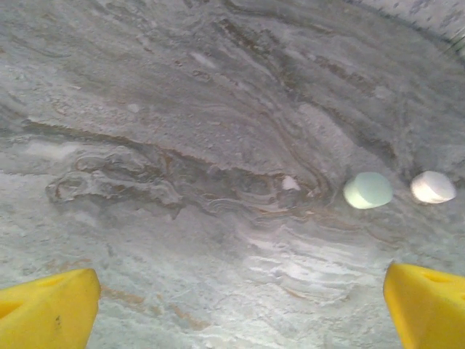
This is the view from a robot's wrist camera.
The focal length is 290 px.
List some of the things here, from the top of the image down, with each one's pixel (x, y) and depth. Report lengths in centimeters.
1. white cylinder: [430, 187]; 37.2 cm
2. white cylinder: [367, 190]; 32.2 cm

